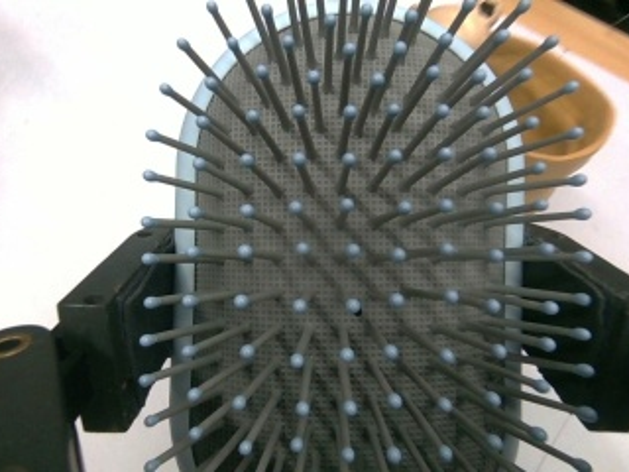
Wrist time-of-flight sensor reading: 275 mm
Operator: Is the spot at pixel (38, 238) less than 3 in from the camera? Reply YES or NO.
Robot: NO
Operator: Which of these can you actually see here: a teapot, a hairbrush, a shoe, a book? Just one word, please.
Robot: Hairbrush
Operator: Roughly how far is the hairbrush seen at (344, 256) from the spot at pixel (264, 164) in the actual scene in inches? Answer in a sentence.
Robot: The direct distance between the hairbrush seen at (344, 256) and the spot at pixel (264, 164) works out to 0.9 in.
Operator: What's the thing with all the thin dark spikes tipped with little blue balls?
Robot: It's a paddle-style hairbrush.
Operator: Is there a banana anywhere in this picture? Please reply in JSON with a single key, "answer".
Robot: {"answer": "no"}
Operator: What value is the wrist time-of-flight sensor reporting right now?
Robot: The wrist time-of-flight sensor is reporting 275 mm.
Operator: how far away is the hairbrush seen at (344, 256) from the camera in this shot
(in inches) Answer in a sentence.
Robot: From where the picture was taken, the hairbrush seen at (344, 256) is about 3.2 in away.
